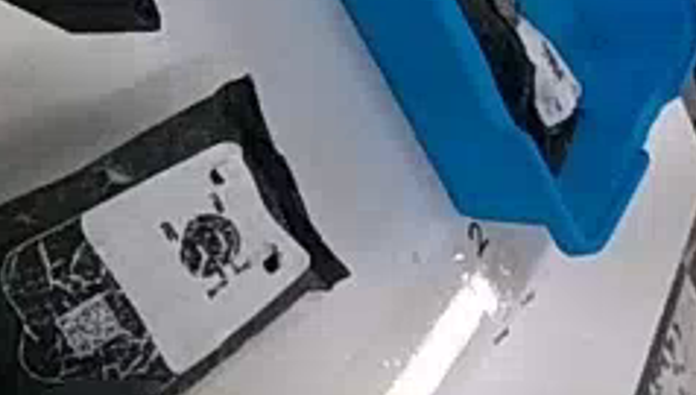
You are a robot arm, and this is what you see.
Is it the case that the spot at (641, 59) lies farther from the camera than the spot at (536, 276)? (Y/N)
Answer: Y
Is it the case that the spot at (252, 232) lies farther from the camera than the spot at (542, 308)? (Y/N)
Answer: N
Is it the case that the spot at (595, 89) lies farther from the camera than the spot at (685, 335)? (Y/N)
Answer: N
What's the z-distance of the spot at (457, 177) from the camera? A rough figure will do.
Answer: 33 cm
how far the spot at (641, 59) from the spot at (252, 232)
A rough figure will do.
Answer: 37 cm
